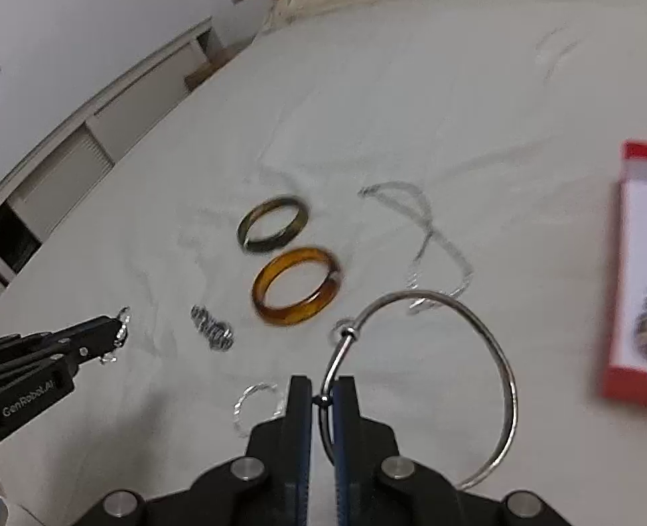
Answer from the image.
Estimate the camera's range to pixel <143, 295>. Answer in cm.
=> 41.4 cm.
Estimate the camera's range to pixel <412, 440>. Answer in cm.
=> 20.8 cm.
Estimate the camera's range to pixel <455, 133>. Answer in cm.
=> 40.5 cm.
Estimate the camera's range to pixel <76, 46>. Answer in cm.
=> 123.1 cm.
